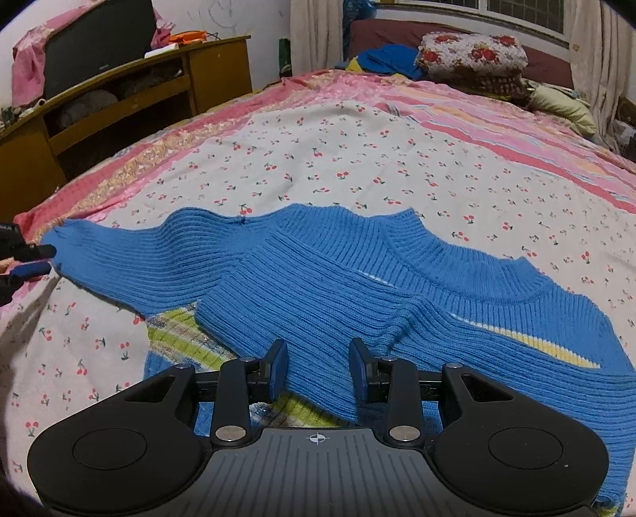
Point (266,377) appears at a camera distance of 3.5 in.
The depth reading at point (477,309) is 7.3 in.
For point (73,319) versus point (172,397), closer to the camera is point (172,397).
